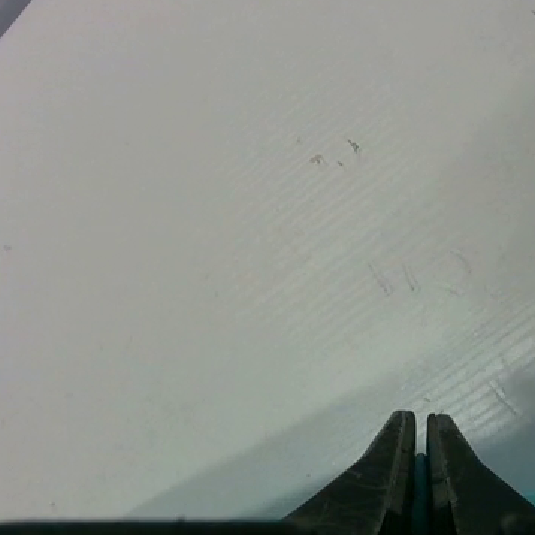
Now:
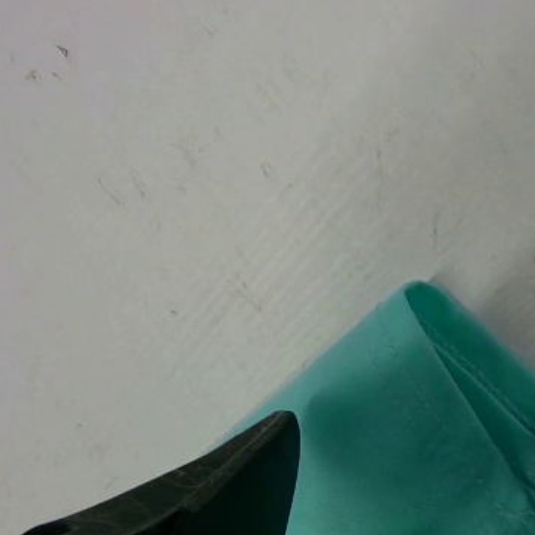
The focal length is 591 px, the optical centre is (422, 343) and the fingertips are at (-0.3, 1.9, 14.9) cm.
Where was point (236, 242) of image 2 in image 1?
[501, 351]
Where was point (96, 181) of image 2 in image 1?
[366, 267]
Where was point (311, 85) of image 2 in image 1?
out of view
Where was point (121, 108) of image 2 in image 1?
[405, 209]
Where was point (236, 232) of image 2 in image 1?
[503, 342]
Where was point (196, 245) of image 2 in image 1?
[460, 346]
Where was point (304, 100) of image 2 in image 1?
out of view
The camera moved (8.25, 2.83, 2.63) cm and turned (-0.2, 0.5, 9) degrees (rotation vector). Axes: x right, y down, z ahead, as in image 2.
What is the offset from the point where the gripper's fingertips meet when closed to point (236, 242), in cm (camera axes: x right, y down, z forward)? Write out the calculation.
In image 1: (501, 351)
Lens distortion: small
Without the rotation = (501, 351) rotated by (0.2, -0.5, -9) degrees = (496, 337)
Disparity in x = 496 - 236 = 260 px
Pixels from centre = 496 - 422 = 74 px
Depth = (focal length * move right - pixels from centre * move ahead) / disparity = (591 * 8.25 - 74 * 2.63) / 260 = (4875.75 - 194.62) / 260 = 4681.13 / 260 = 18.0 cm
Right of the camera = (x - centre x) * depth / focal length = (236 - 422) * 18.0 / 591 = -5.7 cm
Down from the camera = (y - centre y) * depth / focal length = (242 - 343) * 18.0 / 591 = -3.1 cm
Offset = (right, down, depth) - fingertips = (-5.7, -3.1, 18.0) - (-0.3, 1.9, 14.9) = (-5.4, -5.0, 3.1) cm
Is that point where the fingertips would close? no
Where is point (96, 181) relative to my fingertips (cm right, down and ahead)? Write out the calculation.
In image 1: (366, 267)
Lens distortion: small
Without the rotation = (366, 267) rotated by (0.2, -0.5, -9) degrees = (349, 275)
Disparity in x = 349 - 96 = 253 px
Pixels from centre = 349 - 422 = -73 px
Depth = (focal length * move right - pixels from centre * move ahead) / disparity = (591 * 8.25 - (-73) * 2.63) / 253 = (4875.75 - (-191.99)) / 253 = 5067.74 / 253 = 20.0 cm
Right of the camera ≈ -11.2 cm
Down from the camera ≈ -5.5 cm
Offset = (right, down, depth) - fingertips = (-11.2, -5.5, 20.0) - (-0.3, 1.9, 14.9) = (-10.9, -7.4, 5.1) cm
Is that point where the fingertips would close? no
